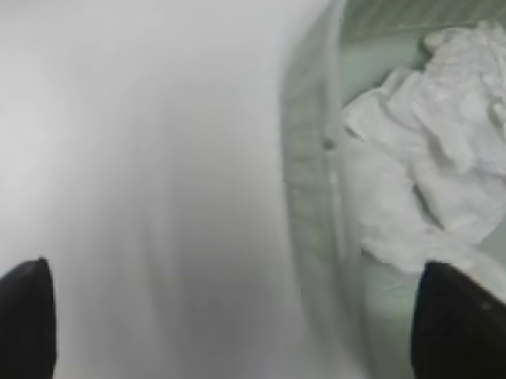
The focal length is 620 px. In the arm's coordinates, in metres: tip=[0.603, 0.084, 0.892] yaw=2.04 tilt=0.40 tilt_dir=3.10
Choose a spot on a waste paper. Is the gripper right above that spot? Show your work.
Waste paper: pixel (466, 131)
Going straight down, the gripper lands at: (163, 220)
Error right in the image ~ 0.126 m
Error up in the image ~ 0.038 m
Image right, in the arm's axes = (cos(yaw), sin(yaw)) = (cos(2.04), sin(2.04)) = (-0.452, 0.892)
Image up, in the arm's axes = (-sin(yaw), cos(yaw)) = (-0.892, -0.452)
Move = error right * image right + error up * image up = 0.126 * (-0.452, 0.892) + 0.038 * (-0.892, -0.452) = (-0.091, 0.095) m
New position = tip + move = (0.603, 0.084) + (-0.091, 0.095) = (0.512, 0.179) m
Distance to move = sqrt((-0.091)**2 + 0.095**2) = 0.132 m
Lined up (within 0.02 m)? 0.132 >= 0.02, so no
